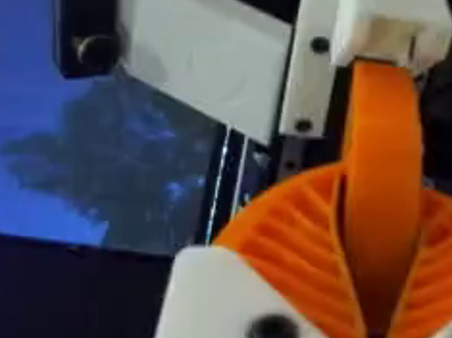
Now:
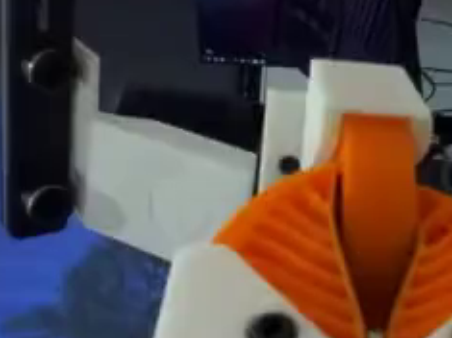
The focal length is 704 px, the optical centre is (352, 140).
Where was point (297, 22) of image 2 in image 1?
out of view
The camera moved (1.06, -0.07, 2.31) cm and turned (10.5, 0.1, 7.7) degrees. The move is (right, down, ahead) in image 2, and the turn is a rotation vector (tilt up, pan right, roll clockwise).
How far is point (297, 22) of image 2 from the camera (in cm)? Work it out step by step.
In image 1: out of view, so can't triangulate
Depth ≈ 117.3 cm
